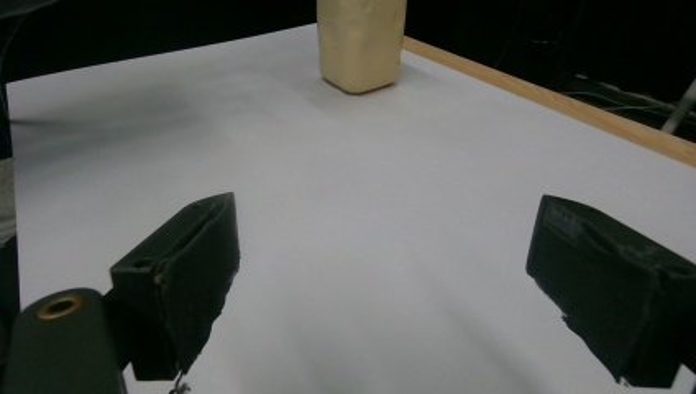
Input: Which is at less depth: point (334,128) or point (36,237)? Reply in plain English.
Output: Point (36,237).
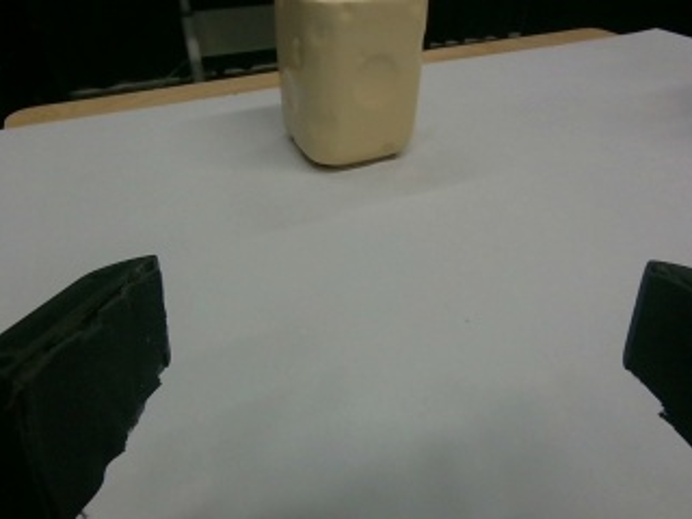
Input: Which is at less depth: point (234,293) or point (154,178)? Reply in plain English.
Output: Point (234,293).
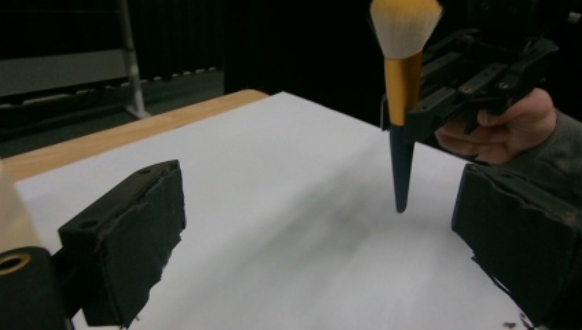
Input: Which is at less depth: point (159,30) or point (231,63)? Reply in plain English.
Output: Point (231,63).
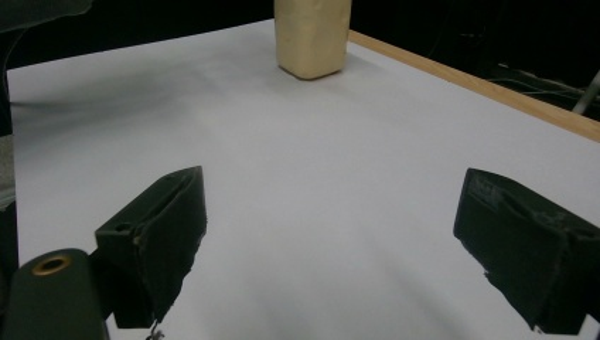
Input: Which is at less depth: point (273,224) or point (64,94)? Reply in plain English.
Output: Point (273,224).
